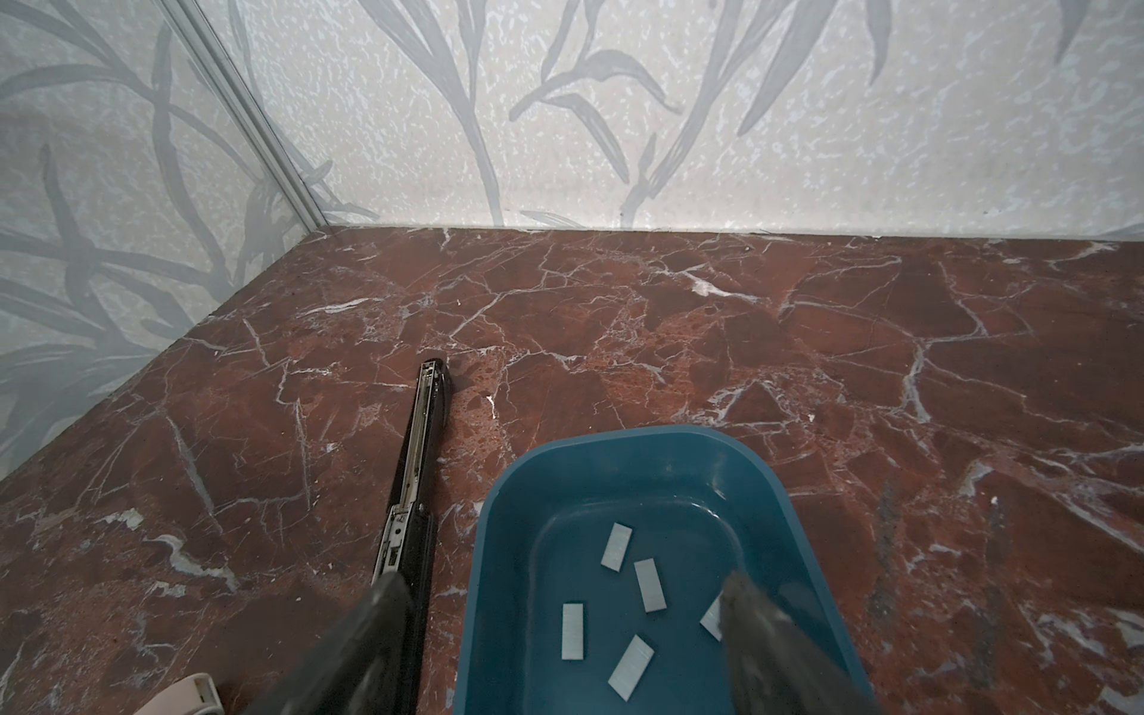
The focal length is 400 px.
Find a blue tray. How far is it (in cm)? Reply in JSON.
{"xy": [677, 482], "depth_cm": 26.7}
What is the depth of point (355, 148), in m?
0.638
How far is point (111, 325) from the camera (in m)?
0.545
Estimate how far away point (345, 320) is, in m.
0.510
